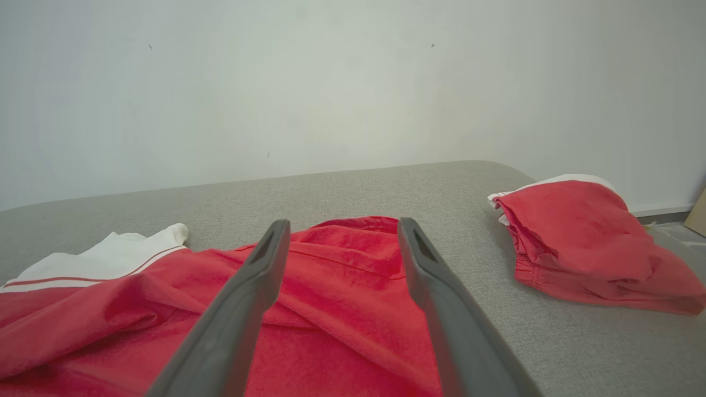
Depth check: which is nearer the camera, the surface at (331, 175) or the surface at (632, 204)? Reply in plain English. In the comparison between the surface at (331, 175) and the surface at (632, 204), the closer to the camera is the surface at (331, 175).
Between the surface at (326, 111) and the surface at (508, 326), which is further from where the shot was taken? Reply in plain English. In terms of distance to the camera, between the surface at (508, 326) and the surface at (326, 111) the larger belongs to the surface at (326, 111).
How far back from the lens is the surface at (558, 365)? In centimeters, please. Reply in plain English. The depth of the surface at (558, 365) is 18.4 centimeters.
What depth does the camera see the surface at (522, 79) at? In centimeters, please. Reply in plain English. The distance from the camera to the surface at (522, 79) is 57.8 centimeters.
